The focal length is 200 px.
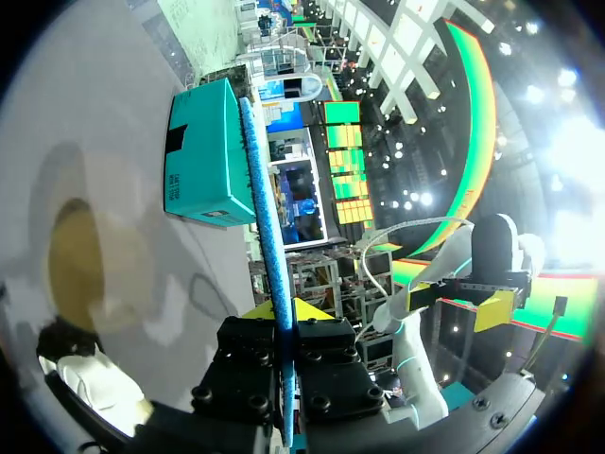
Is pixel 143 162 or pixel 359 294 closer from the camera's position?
pixel 143 162

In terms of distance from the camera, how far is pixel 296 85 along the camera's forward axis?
530.6cm

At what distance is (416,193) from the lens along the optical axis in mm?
5321

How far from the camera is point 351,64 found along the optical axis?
5.55 m

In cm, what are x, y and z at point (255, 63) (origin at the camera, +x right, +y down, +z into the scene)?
(-104.6, -424.7, 388.2)

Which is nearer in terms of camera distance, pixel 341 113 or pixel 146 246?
pixel 146 246

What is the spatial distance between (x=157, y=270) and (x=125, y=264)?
80mm

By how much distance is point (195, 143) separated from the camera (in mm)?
332

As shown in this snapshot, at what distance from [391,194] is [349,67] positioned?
5.17 metres

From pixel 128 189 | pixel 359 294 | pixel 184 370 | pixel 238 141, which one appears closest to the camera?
pixel 128 189

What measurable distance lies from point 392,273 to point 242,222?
7.285 ft

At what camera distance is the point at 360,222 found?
6.94 meters

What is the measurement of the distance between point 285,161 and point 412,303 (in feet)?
23.15

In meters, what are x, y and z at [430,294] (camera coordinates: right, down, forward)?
(0.156, 0.079, 0.183)

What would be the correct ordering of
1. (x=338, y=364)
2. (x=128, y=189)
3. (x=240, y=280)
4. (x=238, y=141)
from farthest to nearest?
(x=240, y=280) → (x=238, y=141) → (x=128, y=189) → (x=338, y=364)

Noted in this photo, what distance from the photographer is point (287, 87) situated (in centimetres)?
532.7

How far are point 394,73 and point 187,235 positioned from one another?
7.18 m

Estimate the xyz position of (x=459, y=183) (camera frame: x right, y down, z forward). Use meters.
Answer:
(3.968, -1.048, 3.548)

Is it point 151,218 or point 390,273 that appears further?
point 390,273

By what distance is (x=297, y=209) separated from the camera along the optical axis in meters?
6.72

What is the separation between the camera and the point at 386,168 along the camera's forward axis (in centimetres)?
669.0

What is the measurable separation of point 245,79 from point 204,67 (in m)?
0.86

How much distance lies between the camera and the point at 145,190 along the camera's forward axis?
26.9 cm
